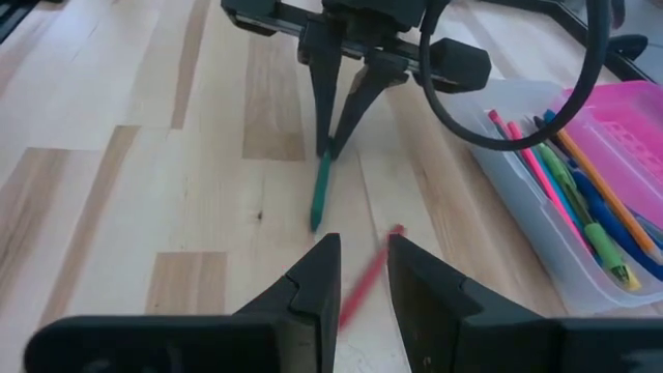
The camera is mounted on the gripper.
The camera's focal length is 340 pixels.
Operator: I'm trying to figure out the layout here. Is the pink pencil seen at <512, 127> on the left or the right of the red pencil seen at <355, 298> in the photo?
Robot: right
Operator: On screen, relative to the red pencil seen at <355, 298>, is the pink pencil seen at <512, 127> up or down?
Robot: up
Operator: The pink pencil seen at <512, 127> is where the red pencil seen at <355, 298> needs to go. Does it have to move closer to the camera or farther from the camera?
Robot: farther
